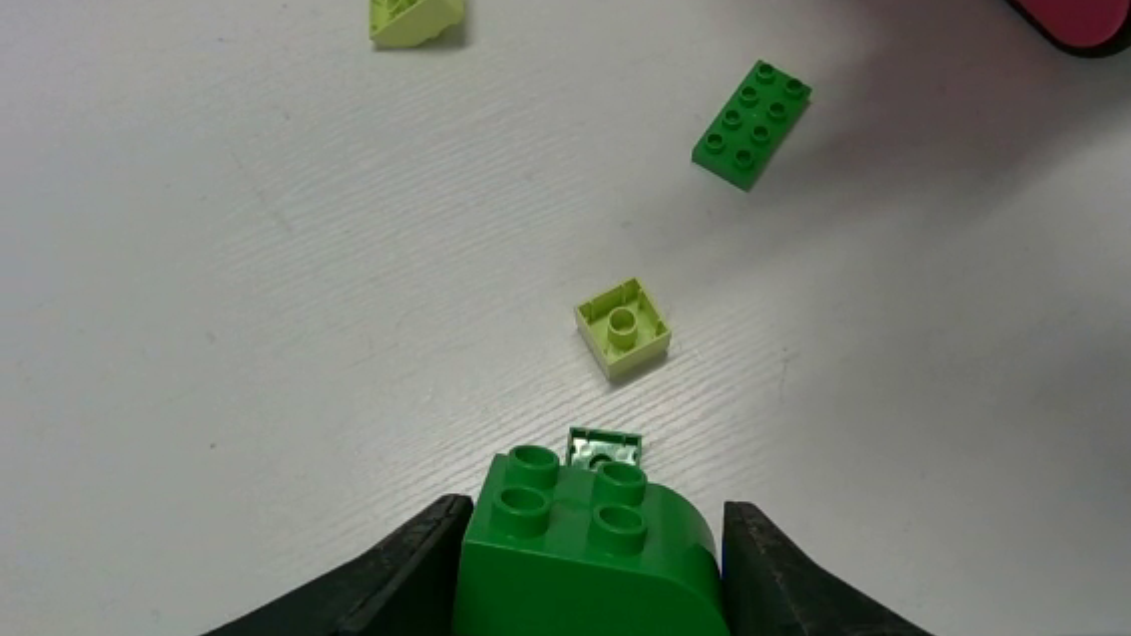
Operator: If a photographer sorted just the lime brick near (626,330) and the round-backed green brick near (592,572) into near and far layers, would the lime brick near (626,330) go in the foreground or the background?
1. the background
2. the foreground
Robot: 1
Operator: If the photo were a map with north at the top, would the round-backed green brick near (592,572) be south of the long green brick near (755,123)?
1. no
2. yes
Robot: 2
